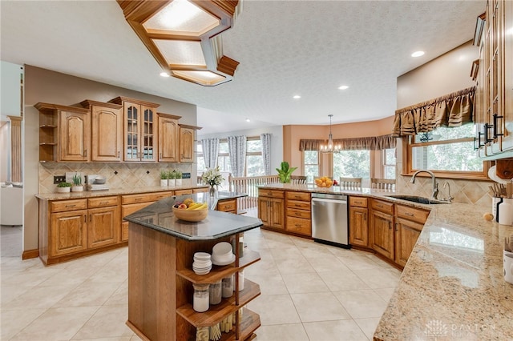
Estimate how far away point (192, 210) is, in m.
1.756
